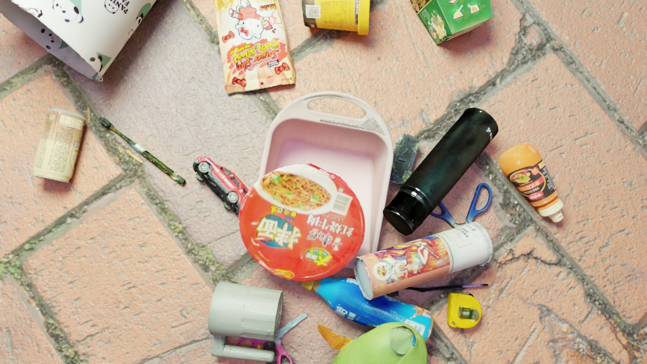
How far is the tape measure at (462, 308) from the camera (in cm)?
78.4
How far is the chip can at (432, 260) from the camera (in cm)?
74.1
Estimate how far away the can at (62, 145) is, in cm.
77.6
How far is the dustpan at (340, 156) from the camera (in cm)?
74.6
